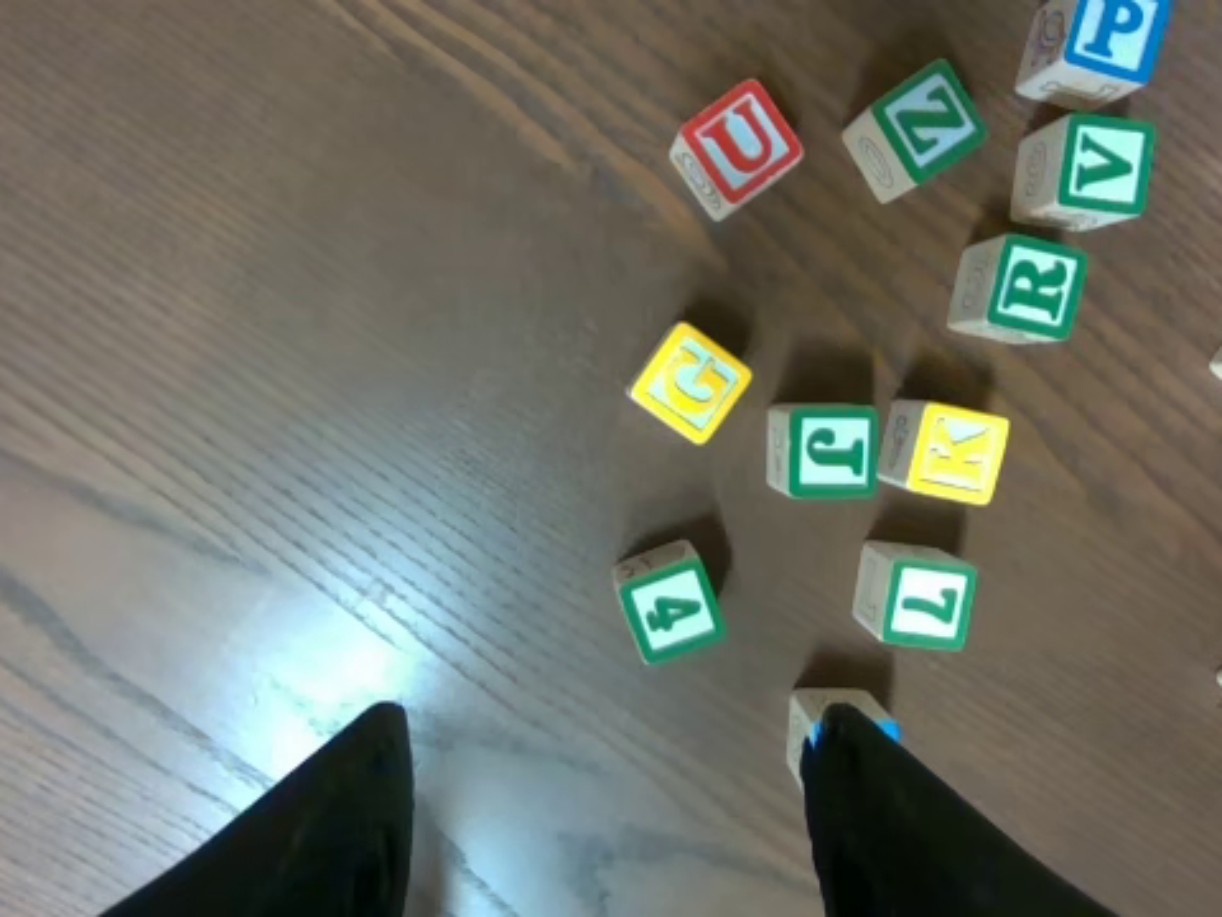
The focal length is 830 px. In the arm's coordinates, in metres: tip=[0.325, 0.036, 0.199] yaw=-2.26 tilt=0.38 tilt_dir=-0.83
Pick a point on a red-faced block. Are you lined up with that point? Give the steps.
Red-faced block: at (737, 149)
Spot straight below the gripper: (567, 508)
Offset right in the picture ≈ 0.051 m
Offset up in the picture ≈ 0.119 m
Picture right, in the arm's axes = (cos(yaw), sin(yaw)) = (cos(-2.26), sin(-2.26)) = (-0.636, -0.772)
Picture up, in the arm's axes = (-sin(yaw), cos(yaw)) = (0.772, -0.636)
Move = offset right * picture right + offset up * picture up = 0.051 * (-0.636, -0.772) + 0.119 * (0.772, -0.636) = (0.059, -0.115) m
Target = tip + move = (0.325, 0.036) + (0.059, -0.115) = (0.384, -0.079) m
Length of the move = sqrt(0.059^2 + (-0.115)^2) = 0.129 m
Lined up (within 0.02 m)? 0.129 >= 0.02, so no
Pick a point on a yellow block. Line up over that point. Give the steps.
Yellow block: at (691, 383)
Spot straight below the gripper: (567, 508)
Offset right in the picture ≈ 0.039 m
Offset up in the picture ≈ 0.045 m
Picture right, in the arm's axes = (cos(yaw), sin(yaw)) = (cos(-2.26), sin(-2.26)) = (-0.636, -0.772)
Picture up, in the arm's axes = (-sin(yaw), cos(yaw)) = (0.772, -0.636)
Move = offset right * picture right + offset up * picture up = 0.039 * (-0.636, -0.772) + 0.045 * (0.772, -0.636) = (0.010, -0.059) m
Target = tip + move = (0.325, 0.036) + (0.010, -0.059) = (0.335, -0.023) m
Length of the move = sqrt(0.010^2 + (-0.059)^2) = 0.060 m
Lined up before moving (within 0.02 m)? 0.060 >= 0.02, so no
